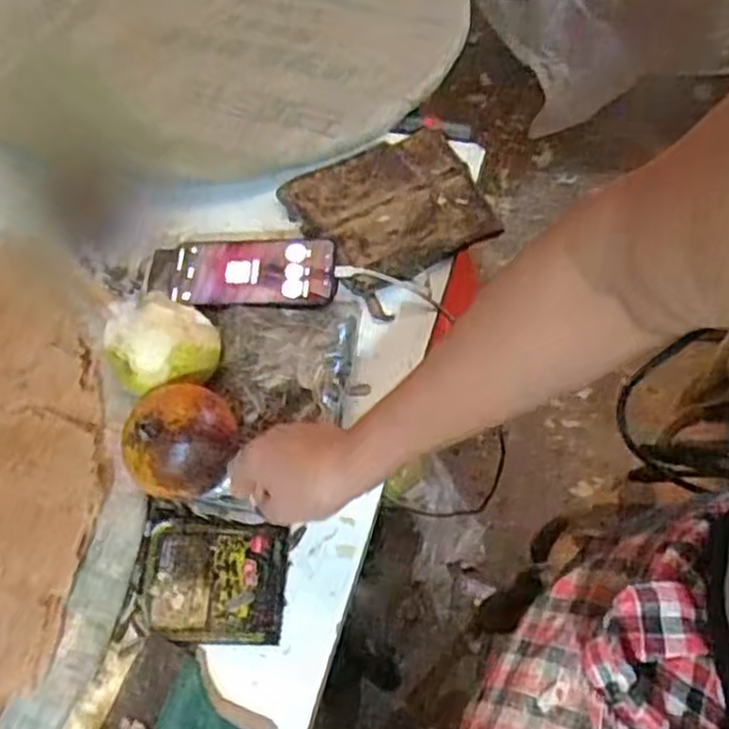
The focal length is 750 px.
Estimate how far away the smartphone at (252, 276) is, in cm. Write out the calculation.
Edge pixels: (169, 279), (336, 278)
Physical size across the view ~ 16.1 cm
Size in pixels = sqrt((336 - 169)**2 + (279 - 278)**2) = 167 px
Depth = focal length * physical size / size in pixels = 750 * 16.1 / 167 = 72.3 cm
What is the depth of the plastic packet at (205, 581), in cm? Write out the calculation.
Edge pixels: (142, 581), (285, 581)
Physical size across the view ~ 11.1 cm
Size in pixels = 285 - 142 = 143 px
Depth = focal length * physical size / size in pixels = 750 * 11.1 / 143 = 58.2 cm
